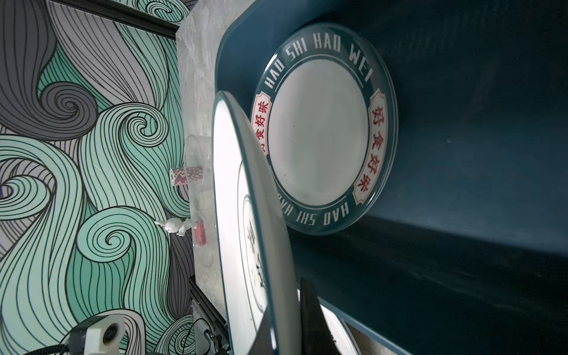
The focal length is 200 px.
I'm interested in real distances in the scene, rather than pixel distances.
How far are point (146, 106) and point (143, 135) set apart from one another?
7.9cm

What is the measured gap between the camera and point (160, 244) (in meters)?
0.626

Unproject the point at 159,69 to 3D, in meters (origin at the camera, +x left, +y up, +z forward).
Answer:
(0.394, 0.291, 0.589)

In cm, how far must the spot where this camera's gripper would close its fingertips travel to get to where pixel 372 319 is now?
8.6

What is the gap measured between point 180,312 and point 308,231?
0.733m

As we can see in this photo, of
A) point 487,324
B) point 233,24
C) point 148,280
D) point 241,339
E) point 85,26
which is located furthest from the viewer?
point 148,280

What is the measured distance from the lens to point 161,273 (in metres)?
0.634

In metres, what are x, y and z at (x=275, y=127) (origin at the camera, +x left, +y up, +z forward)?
(0.021, 0.055, 0.252)

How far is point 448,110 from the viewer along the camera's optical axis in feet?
0.482

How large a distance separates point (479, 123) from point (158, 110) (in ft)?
2.349

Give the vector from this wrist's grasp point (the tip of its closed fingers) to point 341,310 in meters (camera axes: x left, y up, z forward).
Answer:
(-0.038, -0.045, 0.055)

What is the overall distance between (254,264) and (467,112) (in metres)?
0.200

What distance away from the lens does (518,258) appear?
12.9 centimetres

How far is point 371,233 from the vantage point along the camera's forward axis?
0.644 feet

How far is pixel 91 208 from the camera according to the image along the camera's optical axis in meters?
0.511

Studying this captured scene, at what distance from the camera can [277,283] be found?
0.063 meters

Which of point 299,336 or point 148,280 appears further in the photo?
point 148,280

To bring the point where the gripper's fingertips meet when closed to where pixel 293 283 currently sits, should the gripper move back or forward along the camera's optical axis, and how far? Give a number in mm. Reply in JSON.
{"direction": "back", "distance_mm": 25}

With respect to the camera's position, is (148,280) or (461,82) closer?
(461,82)

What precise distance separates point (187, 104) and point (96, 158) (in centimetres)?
26.0

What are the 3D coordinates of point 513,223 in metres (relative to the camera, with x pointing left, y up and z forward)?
(-0.143, -0.029, 0.129)

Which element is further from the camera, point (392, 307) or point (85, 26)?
point (85, 26)

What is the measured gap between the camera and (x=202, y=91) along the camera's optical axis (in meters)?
0.471

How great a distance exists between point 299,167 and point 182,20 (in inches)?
24.09

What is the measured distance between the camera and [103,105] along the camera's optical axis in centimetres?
51.2

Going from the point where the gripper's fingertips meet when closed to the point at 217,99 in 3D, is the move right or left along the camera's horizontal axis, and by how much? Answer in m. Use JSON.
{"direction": "left", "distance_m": 0.049}

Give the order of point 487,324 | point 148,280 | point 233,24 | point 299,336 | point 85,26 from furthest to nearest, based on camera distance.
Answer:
point 148,280
point 85,26
point 233,24
point 487,324
point 299,336
